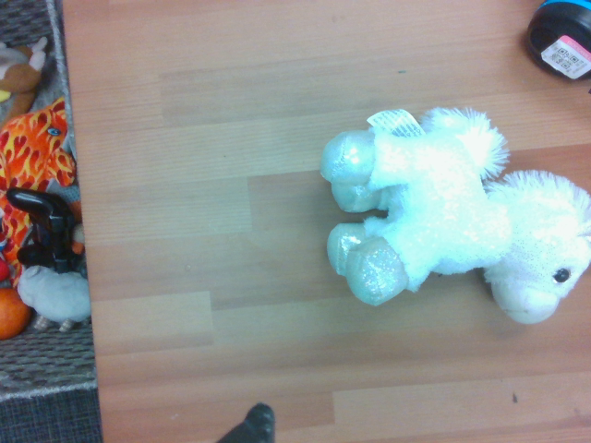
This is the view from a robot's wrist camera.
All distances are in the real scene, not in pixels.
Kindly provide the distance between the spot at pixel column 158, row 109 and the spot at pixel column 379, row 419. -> 26.4 cm
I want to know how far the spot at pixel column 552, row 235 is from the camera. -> 33.4 cm
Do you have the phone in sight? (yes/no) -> no
